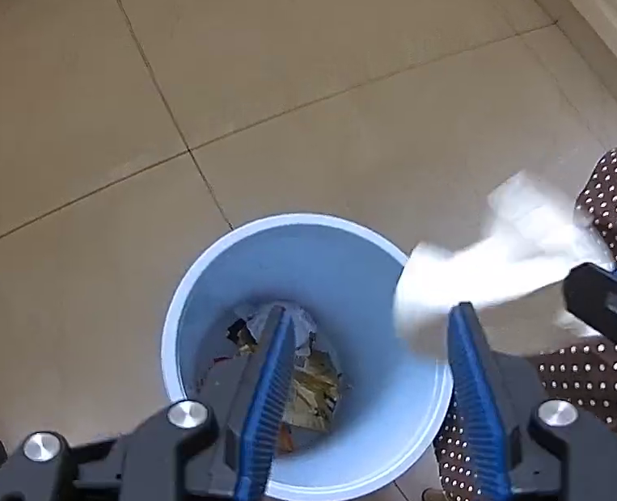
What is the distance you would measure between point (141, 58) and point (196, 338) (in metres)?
0.524

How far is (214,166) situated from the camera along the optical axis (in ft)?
2.340

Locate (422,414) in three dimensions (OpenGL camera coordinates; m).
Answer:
(0.096, -0.146, -0.411)

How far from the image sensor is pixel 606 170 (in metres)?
0.365

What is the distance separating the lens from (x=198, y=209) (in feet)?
2.256

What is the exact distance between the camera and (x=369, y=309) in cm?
52.4

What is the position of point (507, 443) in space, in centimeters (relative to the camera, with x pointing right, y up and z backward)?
(3.3, -3.4, -7.7)

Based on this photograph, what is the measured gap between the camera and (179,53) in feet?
2.495

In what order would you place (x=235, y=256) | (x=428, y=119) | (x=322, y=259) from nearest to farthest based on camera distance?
(x=235, y=256) → (x=322, y=259) → (x=428, y=119)

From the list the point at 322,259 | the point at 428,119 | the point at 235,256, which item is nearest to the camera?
the point at 235,256

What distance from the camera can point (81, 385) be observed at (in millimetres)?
575

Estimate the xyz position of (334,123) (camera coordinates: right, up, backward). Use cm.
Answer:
(4.0, 20.5, -78.4)

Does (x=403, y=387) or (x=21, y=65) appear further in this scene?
(x=21, y=65)

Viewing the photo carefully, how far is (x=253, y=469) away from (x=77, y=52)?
822mm

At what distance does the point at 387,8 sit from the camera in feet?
2.977

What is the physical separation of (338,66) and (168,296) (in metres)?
0.483

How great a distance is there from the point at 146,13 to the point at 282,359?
0.840m

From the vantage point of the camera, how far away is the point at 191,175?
0.701m

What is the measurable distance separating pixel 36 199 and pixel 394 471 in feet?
1.896

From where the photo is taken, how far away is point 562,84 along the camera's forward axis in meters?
0.960

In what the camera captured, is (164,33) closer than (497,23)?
Yes

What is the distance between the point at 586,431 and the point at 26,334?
66.1 cm

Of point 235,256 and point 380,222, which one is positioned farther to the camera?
point 380,222
